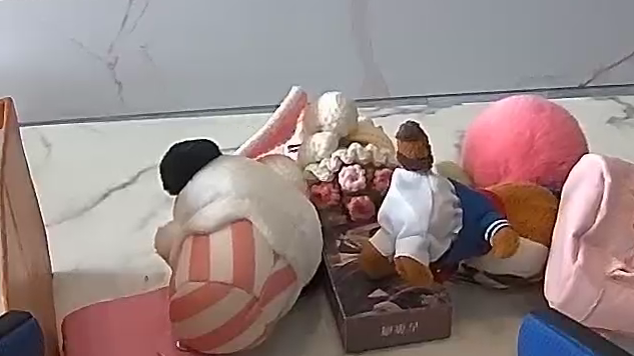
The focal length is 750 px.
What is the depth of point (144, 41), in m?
1.61
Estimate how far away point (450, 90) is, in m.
1.70
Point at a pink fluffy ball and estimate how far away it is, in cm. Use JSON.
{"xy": [523, 143], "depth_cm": 43.1}
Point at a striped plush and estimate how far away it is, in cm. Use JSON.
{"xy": [247, 253], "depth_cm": 32.9}
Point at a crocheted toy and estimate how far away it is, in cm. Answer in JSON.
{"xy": [343, 143], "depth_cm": 44.6}
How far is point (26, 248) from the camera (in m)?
0.33
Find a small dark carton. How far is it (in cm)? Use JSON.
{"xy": [388, 303], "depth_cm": 36.3}
